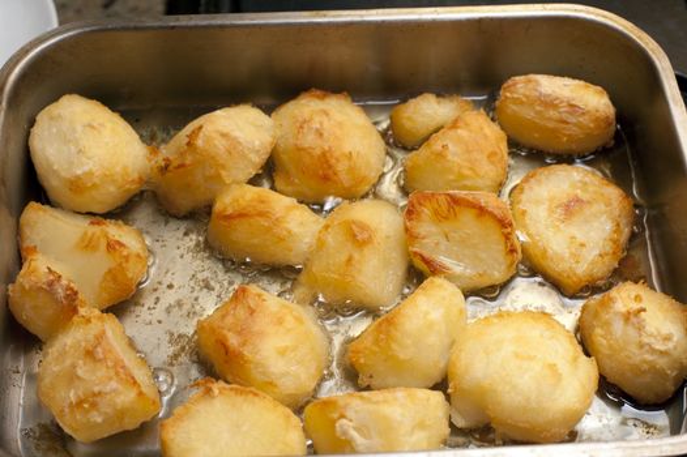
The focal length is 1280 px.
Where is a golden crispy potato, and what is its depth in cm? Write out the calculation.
Pixel: (520, 376)
Edges: (449, 362), (593, 392)
Size in pixels = √((593 − 449)² + (392 − 362)²) = 147 px
Actual size ≈ 6.5 cm
Distance from the camera = focal length × actual size / size in pixels = 1280 × 6.5 / 147 = 56.6 cm
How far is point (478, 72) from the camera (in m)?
0.704
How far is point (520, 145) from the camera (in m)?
0.682
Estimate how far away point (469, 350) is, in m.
0.576
